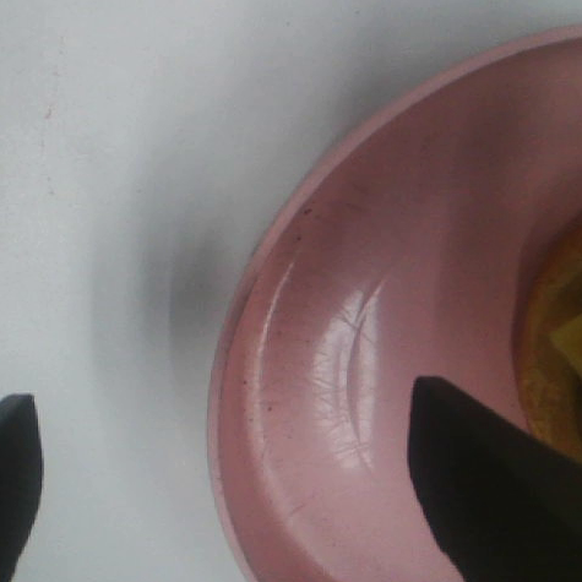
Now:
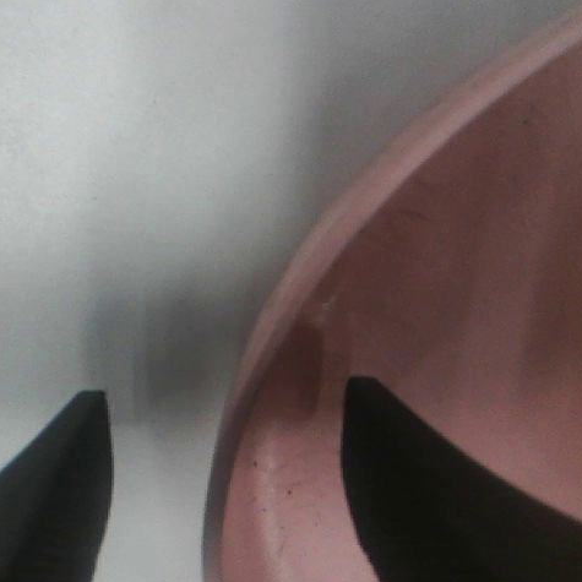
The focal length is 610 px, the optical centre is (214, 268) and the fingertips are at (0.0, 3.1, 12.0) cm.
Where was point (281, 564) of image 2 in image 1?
[264, 465]
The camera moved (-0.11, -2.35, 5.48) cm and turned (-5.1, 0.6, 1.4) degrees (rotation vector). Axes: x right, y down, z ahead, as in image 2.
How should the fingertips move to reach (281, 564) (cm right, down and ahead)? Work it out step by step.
In image 1: (264, 465)
Lens distortion: small
Without the rotation = (264, 465) rotated by (5.1, -0.6, -1.4) degrees = (260, 405)
Disparity in y = 405 - 564 = -159 px
Pixels from centre = 405 - 268 = 137 px
Depth = (focal length * move down - pixels from centre * move ahead) / disparity = (610 * (-2.35) - 137 * 5.48) / (-159) = (-1433.5 - 750.76) / (-159) = -2184.26 / (-159) = 13.7 cm
Right of the camera = (x - centre x) * depth / focal length = (281 - 214) * 13.7 / 610 = 1.5 cm
Down from the camera = (y - centre y) * depth / focal length = (564 - 268) * 13.7 / 610 = 6.6 cm
From the fingertips = (right, down, depth) - fingertips = (1.5, 6.6, 13.7) - (0.0, 3.1, 12.0) = (1.5, 3.5, 1.7) cm
Between the fingers? no
